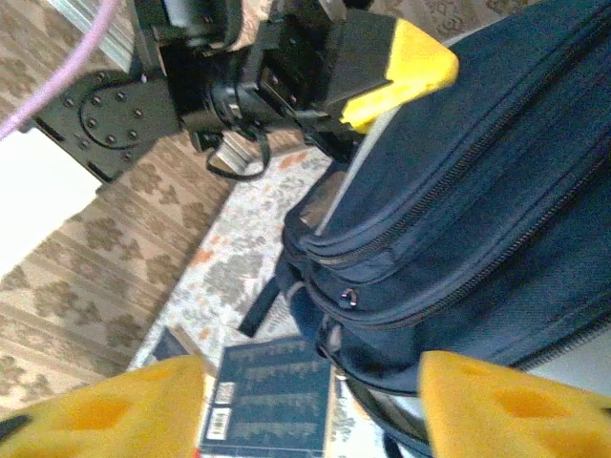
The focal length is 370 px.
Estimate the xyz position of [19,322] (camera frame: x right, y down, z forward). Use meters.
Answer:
(-0.490, 0.158, 0.626)

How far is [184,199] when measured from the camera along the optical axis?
838mm

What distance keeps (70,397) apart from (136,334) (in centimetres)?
77.6

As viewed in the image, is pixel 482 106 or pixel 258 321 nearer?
pixel 482 106

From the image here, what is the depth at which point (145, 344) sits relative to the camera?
2.251 ft

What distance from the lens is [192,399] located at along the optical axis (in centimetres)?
8.5

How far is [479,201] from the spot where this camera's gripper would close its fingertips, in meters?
0.119

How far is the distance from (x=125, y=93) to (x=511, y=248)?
224 millimetres

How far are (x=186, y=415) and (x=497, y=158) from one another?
155 millimetres

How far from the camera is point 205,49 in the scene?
249mm

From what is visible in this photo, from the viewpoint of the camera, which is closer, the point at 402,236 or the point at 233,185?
the point at 402,236

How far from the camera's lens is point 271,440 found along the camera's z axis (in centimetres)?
38.9

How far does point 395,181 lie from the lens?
0.614 ft

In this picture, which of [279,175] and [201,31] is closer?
[201,31]

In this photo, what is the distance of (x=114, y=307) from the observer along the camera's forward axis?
73.0 cm

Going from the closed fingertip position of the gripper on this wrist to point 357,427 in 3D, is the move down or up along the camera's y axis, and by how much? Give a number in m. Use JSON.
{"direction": "down", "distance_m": 0.148}

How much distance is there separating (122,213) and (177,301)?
215 millimetres

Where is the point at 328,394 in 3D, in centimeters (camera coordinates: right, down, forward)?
(2.1, 16.7, 37.5)

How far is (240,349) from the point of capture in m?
0.501

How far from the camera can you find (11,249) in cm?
22.8

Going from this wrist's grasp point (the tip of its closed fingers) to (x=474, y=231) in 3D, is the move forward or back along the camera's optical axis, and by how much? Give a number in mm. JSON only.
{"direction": "forward", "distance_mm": 76}

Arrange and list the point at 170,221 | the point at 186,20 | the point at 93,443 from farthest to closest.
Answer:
1. the point at 170,221
2. the point at 186,20
3. the point at 93,443

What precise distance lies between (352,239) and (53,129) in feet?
0.599

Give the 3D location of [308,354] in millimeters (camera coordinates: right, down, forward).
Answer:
(1, 140, 416)

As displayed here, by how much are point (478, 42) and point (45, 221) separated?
273mm

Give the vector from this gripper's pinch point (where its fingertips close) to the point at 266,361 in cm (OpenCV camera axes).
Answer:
(-5.2, 12.6, 36.0)

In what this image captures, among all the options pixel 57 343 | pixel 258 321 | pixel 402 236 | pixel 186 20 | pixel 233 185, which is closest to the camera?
pixel 402 236
